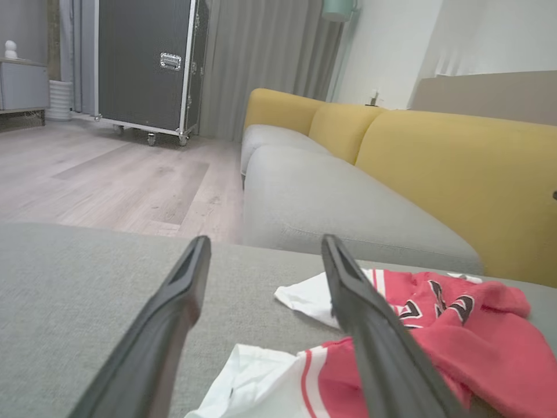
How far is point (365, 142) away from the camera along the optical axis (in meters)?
1.604

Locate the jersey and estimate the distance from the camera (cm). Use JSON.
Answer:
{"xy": [473, 341], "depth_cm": 22.1}

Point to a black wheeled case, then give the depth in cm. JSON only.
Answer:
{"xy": [149, 62], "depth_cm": 218.8}

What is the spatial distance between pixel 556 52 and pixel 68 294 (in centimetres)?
187.2

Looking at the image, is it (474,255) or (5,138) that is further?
(5,138)

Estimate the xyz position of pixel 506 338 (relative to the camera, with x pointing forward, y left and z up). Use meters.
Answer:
(0.300, -0.244, -0.138)

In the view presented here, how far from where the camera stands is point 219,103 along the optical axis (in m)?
3.409

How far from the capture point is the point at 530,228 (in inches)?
26.30

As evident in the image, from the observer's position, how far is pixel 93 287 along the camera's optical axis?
254mm

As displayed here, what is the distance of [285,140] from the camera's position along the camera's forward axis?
1888mm

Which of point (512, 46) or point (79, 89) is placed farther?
point (79, 89)

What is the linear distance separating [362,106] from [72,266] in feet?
6.103

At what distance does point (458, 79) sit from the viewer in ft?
4.730

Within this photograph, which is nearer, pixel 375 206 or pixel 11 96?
pixel 375 206

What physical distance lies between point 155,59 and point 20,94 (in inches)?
39.82

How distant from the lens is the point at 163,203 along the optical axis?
1.366m

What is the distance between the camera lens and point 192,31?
2.165 metres

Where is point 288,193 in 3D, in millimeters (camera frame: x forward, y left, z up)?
(777, -25, 43)

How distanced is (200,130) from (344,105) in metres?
1.990
